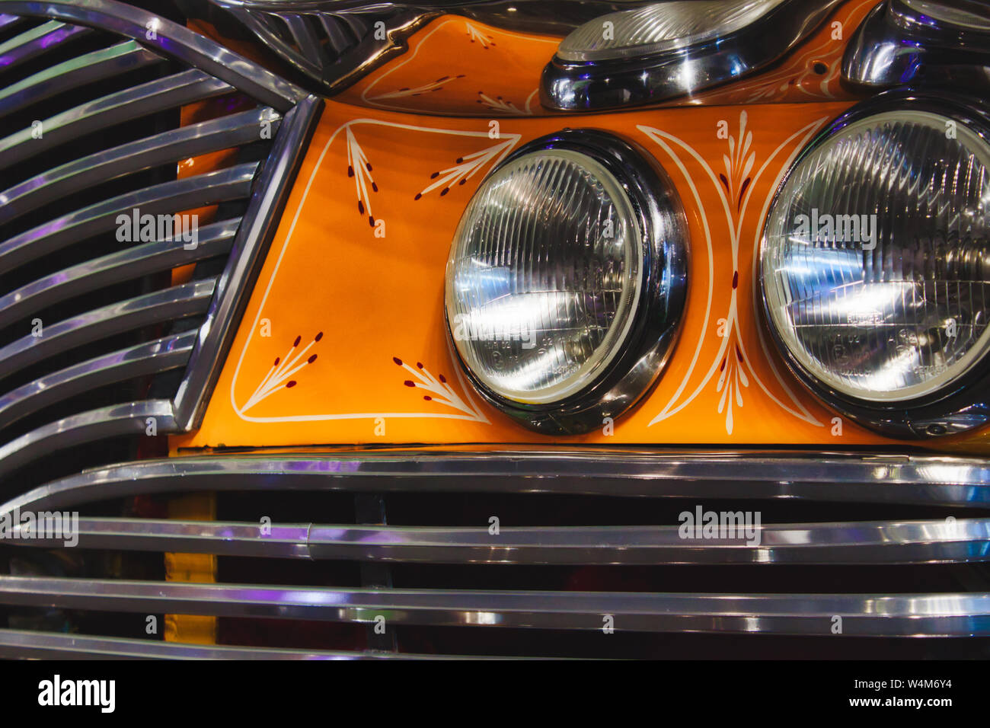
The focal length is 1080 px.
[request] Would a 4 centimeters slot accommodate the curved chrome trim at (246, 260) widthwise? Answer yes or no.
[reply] Yes
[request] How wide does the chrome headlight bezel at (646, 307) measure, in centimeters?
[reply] Approx. 20.0 centimeters
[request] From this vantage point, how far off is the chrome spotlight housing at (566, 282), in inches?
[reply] Approx. 28.6 inches
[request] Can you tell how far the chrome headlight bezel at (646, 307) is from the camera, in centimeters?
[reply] Approx. 73.2 centimeters
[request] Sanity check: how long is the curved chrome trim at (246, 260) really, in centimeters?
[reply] Approx. 28.9 centimeters
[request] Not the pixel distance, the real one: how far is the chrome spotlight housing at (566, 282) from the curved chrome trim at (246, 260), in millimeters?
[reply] Approx. 296 millimeters
